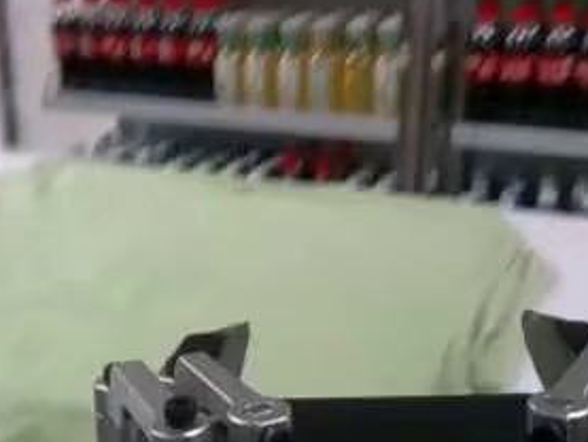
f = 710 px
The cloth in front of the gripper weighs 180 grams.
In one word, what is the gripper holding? Nothing
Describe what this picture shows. An open, empty robot gripper faces a pale green cloth spread on a white surface, with shelves of bottled drinks blurred in the background.
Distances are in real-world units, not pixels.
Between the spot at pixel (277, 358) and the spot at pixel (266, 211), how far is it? 164 mm
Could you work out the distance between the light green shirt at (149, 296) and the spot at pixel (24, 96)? 1598 mm
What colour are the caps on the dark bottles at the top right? Red
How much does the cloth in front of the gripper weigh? The cloth weighs 180 grams.
